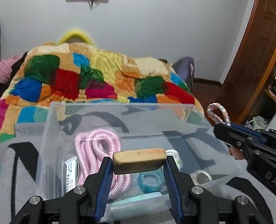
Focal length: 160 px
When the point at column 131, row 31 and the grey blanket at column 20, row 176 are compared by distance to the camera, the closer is the grey blanket at column 20, row 176.
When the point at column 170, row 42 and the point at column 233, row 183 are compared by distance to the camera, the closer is the point at column 233, row 183.
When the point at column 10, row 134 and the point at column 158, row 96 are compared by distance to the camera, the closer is the point at column 10, row 134.
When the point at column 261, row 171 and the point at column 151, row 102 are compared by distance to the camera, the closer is the point at column 261, row 171.
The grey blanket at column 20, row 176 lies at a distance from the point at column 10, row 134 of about 27 cm.
